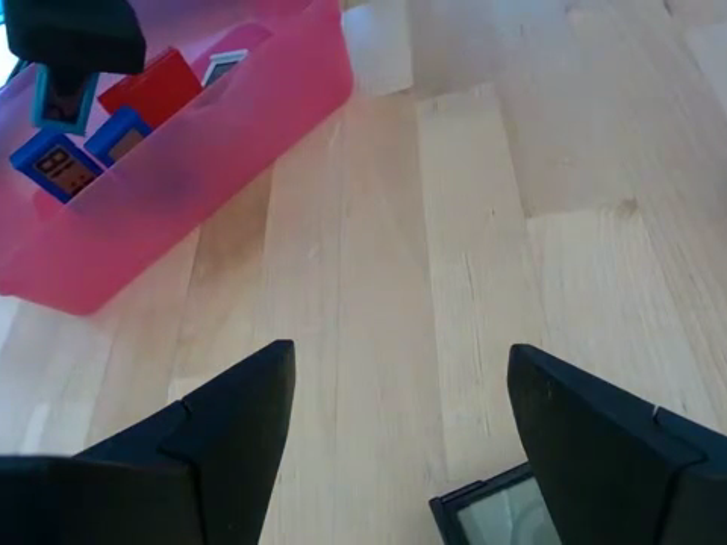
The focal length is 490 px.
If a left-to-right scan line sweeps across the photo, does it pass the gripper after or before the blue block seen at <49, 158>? after
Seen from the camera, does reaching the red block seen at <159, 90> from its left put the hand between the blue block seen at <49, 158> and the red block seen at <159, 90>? yes
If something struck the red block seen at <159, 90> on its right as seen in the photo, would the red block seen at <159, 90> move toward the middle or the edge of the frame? the edge
